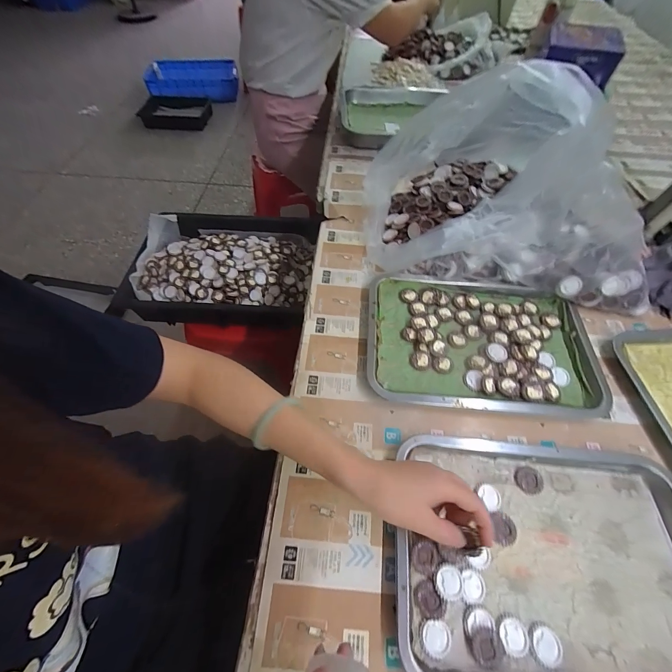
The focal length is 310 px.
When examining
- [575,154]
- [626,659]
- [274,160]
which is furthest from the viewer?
[274,160]

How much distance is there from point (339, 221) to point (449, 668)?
61.2 cm

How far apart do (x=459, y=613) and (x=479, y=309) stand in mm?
372

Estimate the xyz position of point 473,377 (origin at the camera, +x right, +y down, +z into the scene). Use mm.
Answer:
(185, 56, 412)

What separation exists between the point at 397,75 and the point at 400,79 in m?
0.014

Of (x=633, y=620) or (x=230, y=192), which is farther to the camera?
(x=230, y=192)

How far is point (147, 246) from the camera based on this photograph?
2.541 feet

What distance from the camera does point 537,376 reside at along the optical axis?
402 millimetres

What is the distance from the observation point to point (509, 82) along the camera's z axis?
13.24 inches

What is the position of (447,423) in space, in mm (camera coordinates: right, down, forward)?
(142, 111, 388)

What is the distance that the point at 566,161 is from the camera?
36.1 cm

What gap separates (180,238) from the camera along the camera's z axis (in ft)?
2.840

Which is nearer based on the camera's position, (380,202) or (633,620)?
(633,620)

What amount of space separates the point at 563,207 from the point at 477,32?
0.966 meters

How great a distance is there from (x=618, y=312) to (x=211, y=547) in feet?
2.333

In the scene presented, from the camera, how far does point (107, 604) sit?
0.384m

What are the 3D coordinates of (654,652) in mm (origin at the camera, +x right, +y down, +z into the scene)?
(288, 286, 277)

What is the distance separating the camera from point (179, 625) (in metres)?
0.384

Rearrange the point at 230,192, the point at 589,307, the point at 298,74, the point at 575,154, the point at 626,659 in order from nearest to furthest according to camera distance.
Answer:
the point at 626,659 < the point at 575,154 < the point at 589,307 < the point at 298,74 < the point at 230,192

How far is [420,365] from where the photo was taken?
1.382ft

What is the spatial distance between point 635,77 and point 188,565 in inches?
71.00

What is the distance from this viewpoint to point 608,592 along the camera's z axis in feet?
0.986

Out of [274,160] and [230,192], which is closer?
[274,160]
